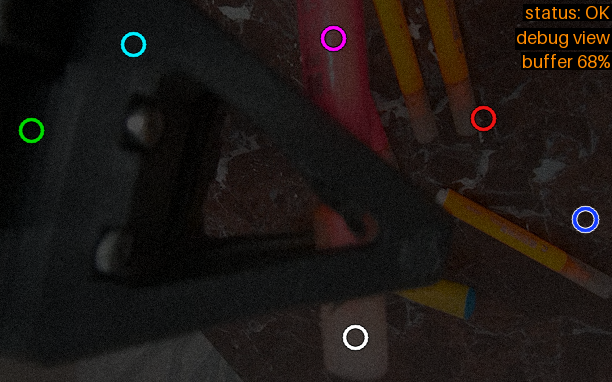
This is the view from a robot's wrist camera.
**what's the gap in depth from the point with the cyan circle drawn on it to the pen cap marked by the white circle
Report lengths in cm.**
2.7

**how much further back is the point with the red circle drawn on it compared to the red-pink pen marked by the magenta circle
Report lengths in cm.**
17.3

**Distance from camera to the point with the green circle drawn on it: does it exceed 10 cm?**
no

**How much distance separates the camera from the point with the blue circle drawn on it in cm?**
26.2

